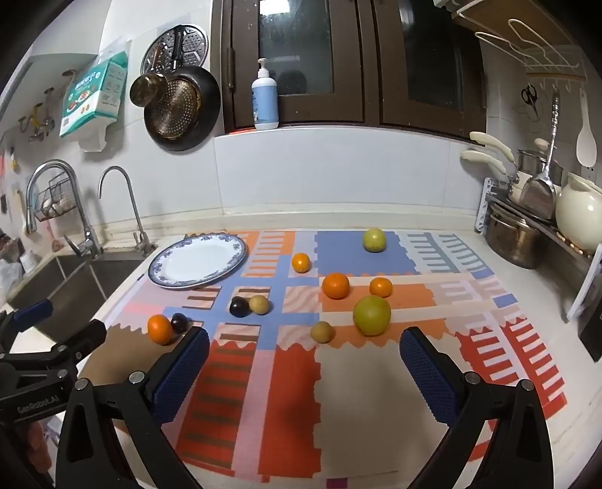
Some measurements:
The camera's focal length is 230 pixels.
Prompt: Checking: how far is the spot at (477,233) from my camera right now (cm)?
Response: 52.6 centimetres

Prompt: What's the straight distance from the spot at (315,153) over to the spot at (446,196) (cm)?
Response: 36.1 centimetres

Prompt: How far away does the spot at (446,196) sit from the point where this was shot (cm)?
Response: 51.9 centimetres

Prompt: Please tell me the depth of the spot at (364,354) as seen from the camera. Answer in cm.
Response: 25.1 centimetres

